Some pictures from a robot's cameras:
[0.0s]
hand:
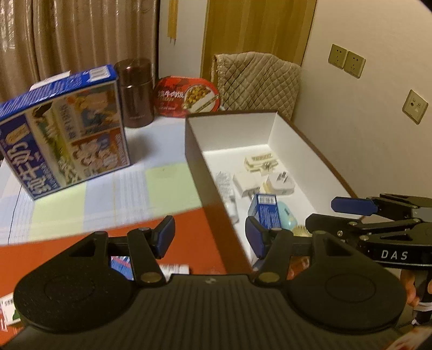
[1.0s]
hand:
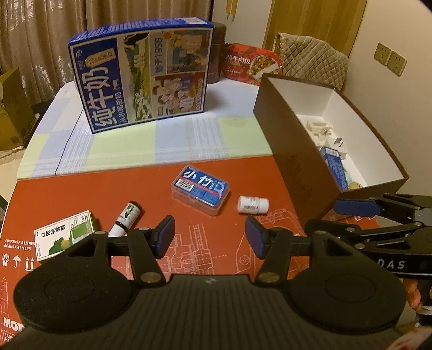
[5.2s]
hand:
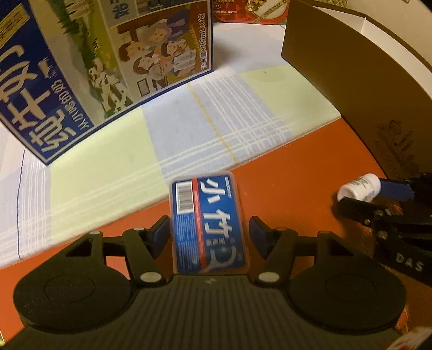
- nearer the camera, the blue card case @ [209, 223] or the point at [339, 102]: the blue card case @ [209, 223]
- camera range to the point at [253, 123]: 22.3 centimeters
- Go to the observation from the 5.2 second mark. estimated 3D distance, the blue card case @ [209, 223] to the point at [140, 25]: 20.1 centimeters
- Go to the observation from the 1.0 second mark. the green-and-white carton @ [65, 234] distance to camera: 22.8 centimeters
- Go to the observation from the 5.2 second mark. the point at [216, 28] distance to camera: 36.4 centimeters
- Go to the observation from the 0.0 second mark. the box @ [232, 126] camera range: 47.7 centimeters
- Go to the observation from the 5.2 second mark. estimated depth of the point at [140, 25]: 15.7 centimeters
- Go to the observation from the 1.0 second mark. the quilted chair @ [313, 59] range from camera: 64.9 centimeters
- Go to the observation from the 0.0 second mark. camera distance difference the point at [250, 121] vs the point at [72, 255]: 42.0 centimeters
